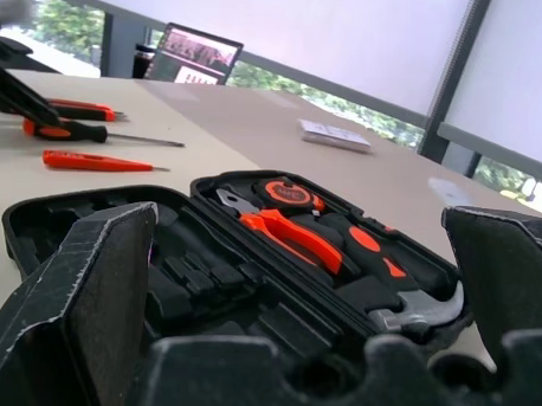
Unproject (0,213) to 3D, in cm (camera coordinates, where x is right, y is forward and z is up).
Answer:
(-20.9, 35.9, -0.8)

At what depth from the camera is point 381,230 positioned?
0.419m

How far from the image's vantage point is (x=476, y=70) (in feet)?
2.911

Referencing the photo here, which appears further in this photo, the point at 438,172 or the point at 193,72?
the point at 193,72

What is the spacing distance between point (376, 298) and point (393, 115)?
75.4 cm

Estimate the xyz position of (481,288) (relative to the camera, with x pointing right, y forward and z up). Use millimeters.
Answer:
(39, 87, -16)

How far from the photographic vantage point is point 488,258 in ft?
0.273

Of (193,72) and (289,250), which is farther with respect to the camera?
(193,72)

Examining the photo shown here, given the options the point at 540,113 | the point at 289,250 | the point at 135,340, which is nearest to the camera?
the point at 135,340

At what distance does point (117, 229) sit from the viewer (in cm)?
7.9

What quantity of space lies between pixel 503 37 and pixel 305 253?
2.373 feet

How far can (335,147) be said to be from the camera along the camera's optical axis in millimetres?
834

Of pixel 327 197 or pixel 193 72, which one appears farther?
pixel 193 72

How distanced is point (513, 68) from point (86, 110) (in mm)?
728

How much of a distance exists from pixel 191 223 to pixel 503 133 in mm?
695

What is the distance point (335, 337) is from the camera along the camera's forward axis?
281mm

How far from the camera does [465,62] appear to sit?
0.901m

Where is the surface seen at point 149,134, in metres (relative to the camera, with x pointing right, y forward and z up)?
(-0.158, 0.610, 0.090)

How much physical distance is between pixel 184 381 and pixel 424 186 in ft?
2.519

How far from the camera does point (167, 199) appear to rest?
1.278 feet

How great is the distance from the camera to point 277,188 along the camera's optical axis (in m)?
0.450

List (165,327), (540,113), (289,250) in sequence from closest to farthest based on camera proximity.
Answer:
(165,327)
(289,250)
(540,113)

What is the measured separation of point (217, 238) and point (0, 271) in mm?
143
